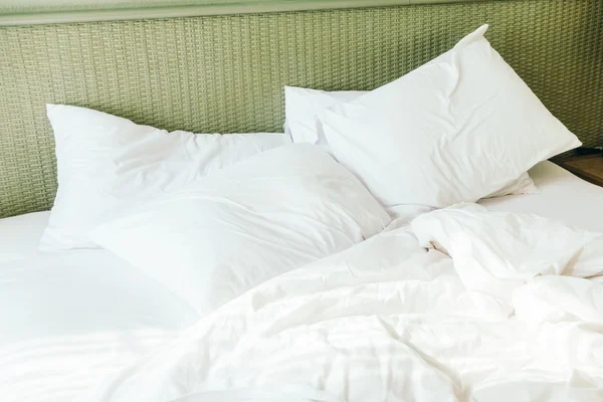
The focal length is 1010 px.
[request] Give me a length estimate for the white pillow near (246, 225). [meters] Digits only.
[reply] 0.65
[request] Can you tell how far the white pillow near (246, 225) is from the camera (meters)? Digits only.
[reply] 2.38
